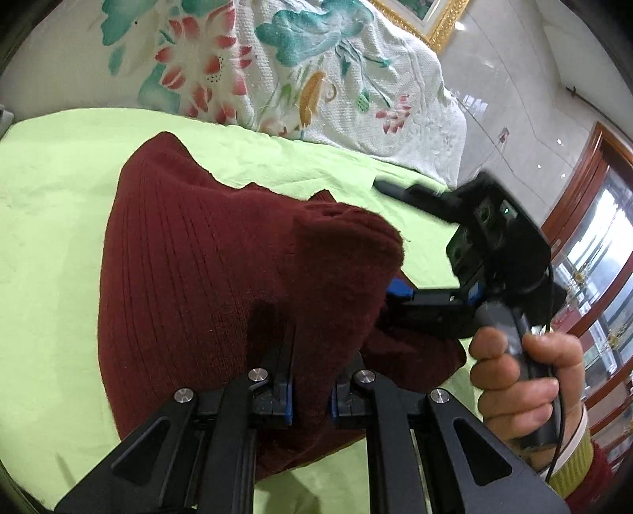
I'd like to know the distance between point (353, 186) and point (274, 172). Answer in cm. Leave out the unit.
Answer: 14.0
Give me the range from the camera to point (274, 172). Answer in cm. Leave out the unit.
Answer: 33.0
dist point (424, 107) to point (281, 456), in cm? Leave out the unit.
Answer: 78.2
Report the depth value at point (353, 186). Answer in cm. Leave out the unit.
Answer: 39.6
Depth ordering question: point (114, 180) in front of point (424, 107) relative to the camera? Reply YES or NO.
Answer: YES
